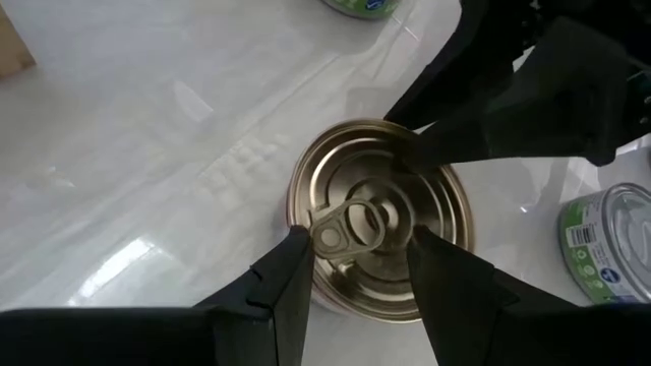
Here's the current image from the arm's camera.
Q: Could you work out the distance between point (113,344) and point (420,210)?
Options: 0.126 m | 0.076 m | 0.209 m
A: 0.126 m
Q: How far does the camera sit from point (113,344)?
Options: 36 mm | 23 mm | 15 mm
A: 36 mm
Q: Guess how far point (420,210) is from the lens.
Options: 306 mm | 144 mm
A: 144 mm
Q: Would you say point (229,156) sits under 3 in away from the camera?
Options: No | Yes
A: No
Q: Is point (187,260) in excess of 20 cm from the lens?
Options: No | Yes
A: No
